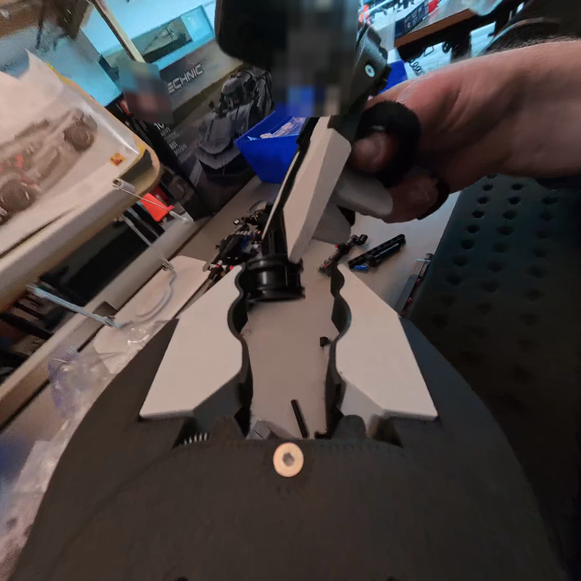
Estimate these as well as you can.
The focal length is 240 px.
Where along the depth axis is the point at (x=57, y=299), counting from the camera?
343 mm.
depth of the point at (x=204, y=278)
Depth: 418 mm.
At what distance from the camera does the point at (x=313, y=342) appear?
Roughly 250 mm from the viewpoint.
